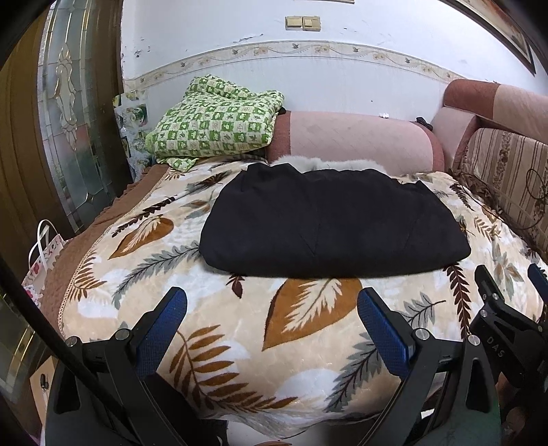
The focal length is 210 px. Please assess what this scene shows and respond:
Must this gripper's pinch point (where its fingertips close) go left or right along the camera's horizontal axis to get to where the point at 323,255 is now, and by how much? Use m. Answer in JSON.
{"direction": "right", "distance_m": 0.068}

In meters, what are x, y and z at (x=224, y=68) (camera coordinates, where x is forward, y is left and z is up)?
(0.818, 0.244, 0.812)

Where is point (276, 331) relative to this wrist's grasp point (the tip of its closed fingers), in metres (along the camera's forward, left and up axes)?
(0.111, -0.005, -0.092)

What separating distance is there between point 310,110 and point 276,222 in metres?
0.85

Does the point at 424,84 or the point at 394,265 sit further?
the point at 424,84

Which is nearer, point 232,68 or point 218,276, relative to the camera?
point 218,276

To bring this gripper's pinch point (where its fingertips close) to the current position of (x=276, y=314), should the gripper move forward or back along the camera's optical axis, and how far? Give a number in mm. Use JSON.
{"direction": "forward", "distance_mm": 131}

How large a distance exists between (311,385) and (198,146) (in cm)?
77.6

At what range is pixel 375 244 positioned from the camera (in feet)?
0.88

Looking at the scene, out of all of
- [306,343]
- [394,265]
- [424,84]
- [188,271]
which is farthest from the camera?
[424,84]

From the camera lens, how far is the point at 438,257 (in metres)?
0.27

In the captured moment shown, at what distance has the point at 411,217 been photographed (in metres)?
0.29

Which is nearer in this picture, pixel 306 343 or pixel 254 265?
pixel 306 343

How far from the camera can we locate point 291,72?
2.667 feet

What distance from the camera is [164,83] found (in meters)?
0.86

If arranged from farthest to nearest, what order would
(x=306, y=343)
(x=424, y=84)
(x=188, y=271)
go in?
(x=424, y=84)
(x=188, y=271)
(x=306, y=343)

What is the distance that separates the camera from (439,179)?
645 millimetres

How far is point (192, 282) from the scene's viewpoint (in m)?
0.30

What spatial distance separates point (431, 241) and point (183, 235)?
0.47 metres

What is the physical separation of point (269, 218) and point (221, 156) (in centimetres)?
55.5

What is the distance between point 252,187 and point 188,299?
226 millimetres

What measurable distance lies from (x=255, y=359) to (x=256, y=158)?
28.67 inches

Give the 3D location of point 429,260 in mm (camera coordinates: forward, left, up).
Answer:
(274, -258, -51)

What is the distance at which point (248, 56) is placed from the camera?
77.9 centimetres

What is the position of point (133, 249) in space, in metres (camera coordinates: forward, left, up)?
(0.365, 0.288, -0.043)

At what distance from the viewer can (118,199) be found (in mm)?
592

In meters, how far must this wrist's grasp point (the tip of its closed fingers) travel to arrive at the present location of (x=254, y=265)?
0.17
